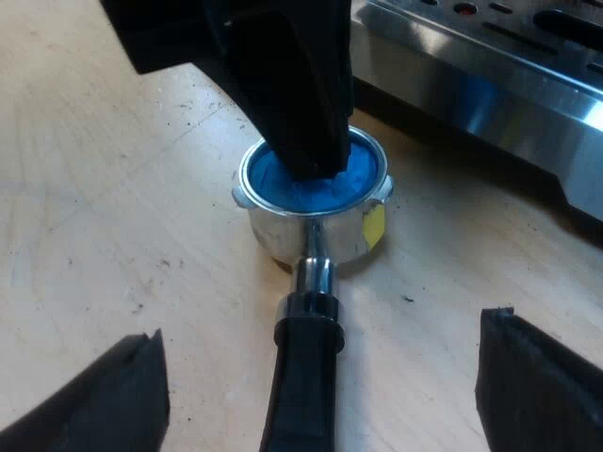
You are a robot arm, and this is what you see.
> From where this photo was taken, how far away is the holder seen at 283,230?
about 22.7 cm
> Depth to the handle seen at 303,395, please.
about 18.5 cm
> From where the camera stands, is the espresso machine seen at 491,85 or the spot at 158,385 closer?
the spot at 158,385
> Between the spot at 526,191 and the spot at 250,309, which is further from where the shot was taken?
the spot at 526,191
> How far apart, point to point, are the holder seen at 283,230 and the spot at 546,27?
about 15.5 cm
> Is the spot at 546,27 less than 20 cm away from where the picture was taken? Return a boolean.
false
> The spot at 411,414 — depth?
about 20.7 cm
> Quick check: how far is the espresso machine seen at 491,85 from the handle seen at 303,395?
about 15.1 cm
